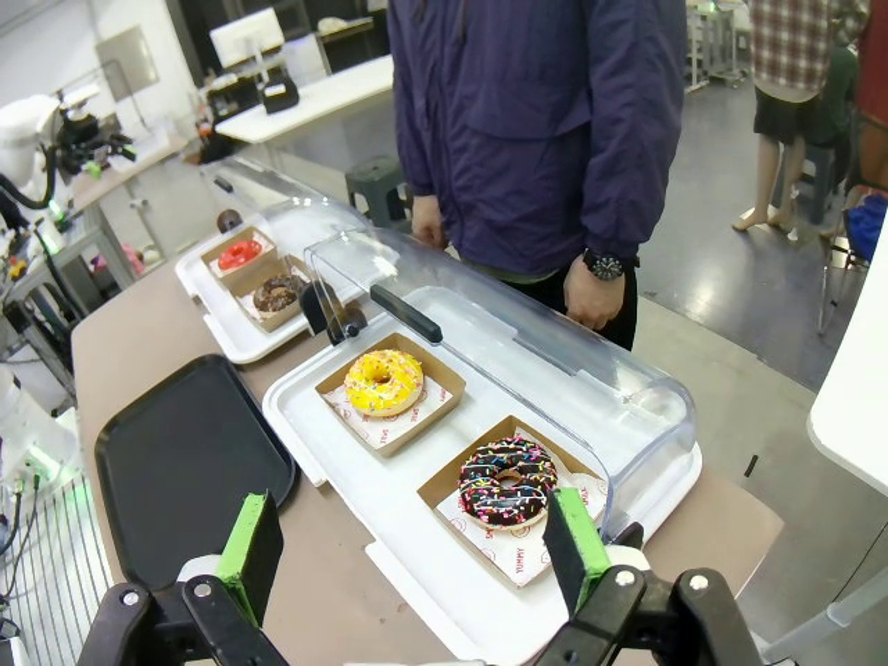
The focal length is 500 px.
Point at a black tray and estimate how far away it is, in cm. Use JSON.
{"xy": [183, 454], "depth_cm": 60.6}
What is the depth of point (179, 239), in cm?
322.3
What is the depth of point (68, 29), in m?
2.940
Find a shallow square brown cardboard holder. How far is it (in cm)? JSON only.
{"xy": [433, 366], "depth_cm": 60.9}
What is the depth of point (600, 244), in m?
0.581
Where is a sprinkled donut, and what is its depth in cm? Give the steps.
Position in the image: (516, 458)
Edges: (459, 492), (556, 473)
Span in pixels = √((556 - 459)² + (492 - 473)²) = 99 px
Actual span ≈ 9.3 cm
Depth = focal length × actual span / span in pixels = 500 × 9.3 / 99 = 47.0 cm
